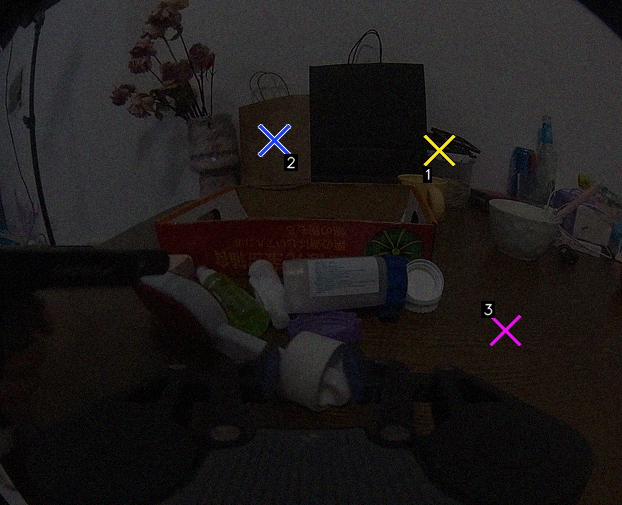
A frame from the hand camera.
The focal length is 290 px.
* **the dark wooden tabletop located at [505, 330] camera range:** 22 cm.
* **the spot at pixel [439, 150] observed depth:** 53 cm.
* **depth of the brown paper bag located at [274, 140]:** 65 cm.
